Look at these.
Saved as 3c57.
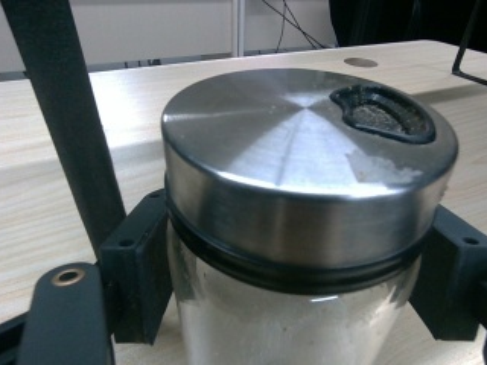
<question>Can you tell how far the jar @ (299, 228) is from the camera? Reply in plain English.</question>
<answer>The camera is separated from the jar @ (299, 228) by 54 mm.</answer>
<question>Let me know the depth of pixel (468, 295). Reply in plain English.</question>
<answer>As far as I can tell, pixel (468, 295) is 71 mm from the camera.</answer>
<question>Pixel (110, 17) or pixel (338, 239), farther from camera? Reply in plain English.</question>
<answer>Measured from the camera, the farther of pixel (110, 17) and pixel (338, 239) is pixel (110, 17).</answer>
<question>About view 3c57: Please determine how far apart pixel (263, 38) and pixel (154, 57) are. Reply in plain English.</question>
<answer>Going straight from pixel (263, 38) to pixel (154, 57) covers 578 mm.</answer>
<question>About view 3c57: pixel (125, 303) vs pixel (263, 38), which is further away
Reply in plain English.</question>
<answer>Looking at pixel (125, 303) and pixel (263, 38), the one further back is pixel (263, 38).</answer>
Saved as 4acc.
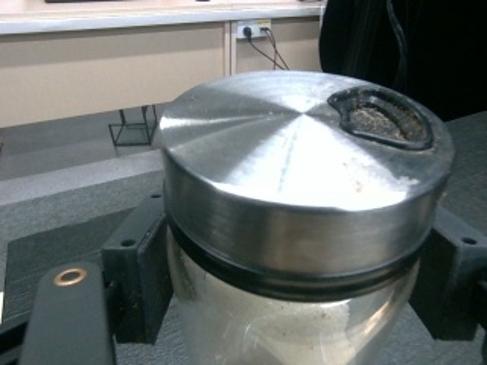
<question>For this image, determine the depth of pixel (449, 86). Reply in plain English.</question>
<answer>The camera is separated from pixel (449, 86) by 1178 mm.</answer>
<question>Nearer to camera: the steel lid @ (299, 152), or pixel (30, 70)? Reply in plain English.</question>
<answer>Of the steel lid @ (299, 152) and pixel (30, 70), the one in front from the camera's view is the steel lid @ (299, 152).</answer>
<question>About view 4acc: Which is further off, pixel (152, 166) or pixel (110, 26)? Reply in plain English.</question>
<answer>Out of pixel (152, 166) and pixel (110, 26), the one further from the camera is pixel (152, 166).</answer>
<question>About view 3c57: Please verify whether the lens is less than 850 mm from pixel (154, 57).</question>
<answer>No</answer>
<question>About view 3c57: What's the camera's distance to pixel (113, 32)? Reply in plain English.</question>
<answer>The distance between the lens and pixel (113, 32) is 1478 mm.</answer>
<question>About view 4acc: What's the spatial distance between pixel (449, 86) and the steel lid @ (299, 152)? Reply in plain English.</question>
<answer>The Euclidean distance from pixel (449, 86) to the steel lid @ (299, 152) measures 1385 mm.</answer>
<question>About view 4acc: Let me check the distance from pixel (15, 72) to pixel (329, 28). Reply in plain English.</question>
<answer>The actual distance between pixel (15, 72) and pixel (329, 28) is close to 1274 mm.</answer>
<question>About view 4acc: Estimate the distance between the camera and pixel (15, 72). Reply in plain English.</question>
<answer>The distance between the camera and pixel (15, 72) comes out to 1311 mm.</answer>
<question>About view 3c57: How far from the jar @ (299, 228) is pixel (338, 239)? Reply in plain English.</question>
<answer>A straight line from pixel (338, 239) to the jar @ (299, 228) would be 7 mm long.</answer>
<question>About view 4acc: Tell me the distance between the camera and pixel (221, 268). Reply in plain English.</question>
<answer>In camera coordinates, pixel (221, 268) has a depth of 65 mm.</answer>
